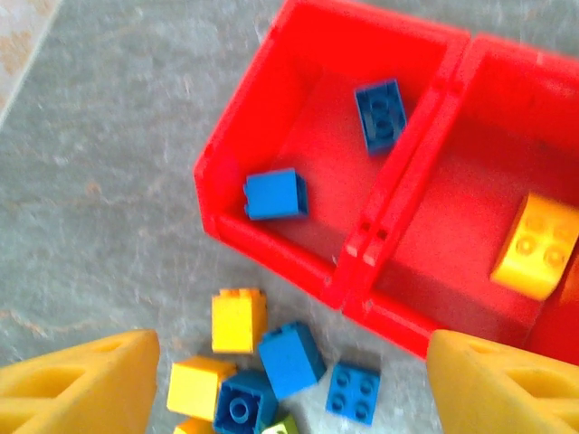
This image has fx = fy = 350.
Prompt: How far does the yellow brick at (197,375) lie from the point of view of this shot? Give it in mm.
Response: About 257 mm.

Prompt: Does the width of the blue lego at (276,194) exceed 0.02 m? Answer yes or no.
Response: Yes.

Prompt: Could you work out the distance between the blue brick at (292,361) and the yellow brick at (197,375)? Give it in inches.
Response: About 2.9 in.

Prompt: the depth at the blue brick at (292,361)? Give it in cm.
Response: About 23.9 cm.

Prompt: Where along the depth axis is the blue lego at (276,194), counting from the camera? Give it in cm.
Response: About 26.0 cm.

